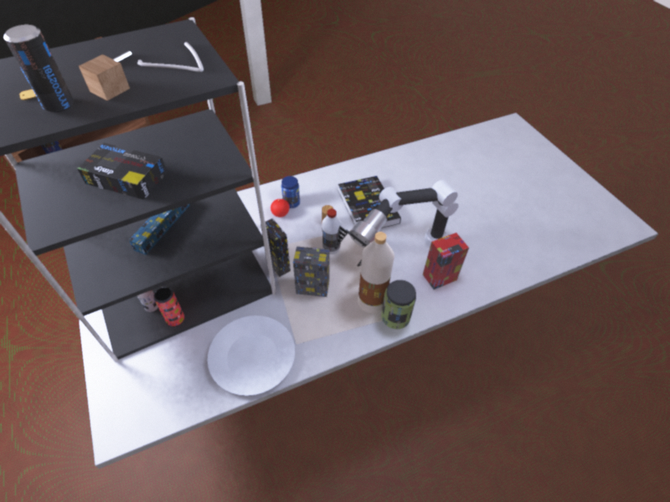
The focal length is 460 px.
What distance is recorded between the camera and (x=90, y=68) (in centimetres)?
81.9

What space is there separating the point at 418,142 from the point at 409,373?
1.002 metres

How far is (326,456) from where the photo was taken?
179.1cm

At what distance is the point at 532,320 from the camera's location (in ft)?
7.190

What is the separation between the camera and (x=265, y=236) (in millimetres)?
1229

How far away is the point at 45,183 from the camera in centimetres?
104.5

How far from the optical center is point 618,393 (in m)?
1.966

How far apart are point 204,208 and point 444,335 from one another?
4.275 feet

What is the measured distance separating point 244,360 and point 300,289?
0.272 meters

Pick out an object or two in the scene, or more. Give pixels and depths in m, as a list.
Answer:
- jar (399, 304): 1.268 m
- box (311, 271): 1.345 m

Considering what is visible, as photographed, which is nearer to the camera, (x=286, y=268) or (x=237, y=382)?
(x=237, y=382)

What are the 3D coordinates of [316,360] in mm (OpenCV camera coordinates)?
(-51, 312, 1308)

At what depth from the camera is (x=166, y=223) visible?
4.130 ft

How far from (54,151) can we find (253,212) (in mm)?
992

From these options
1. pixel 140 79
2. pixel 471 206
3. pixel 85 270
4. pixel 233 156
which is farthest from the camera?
pixel 471 206

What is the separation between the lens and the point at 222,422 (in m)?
1.869

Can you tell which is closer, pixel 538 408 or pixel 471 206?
pixel 471 206

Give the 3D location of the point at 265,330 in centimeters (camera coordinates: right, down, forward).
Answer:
(-20.5, 23.5, 135.7)
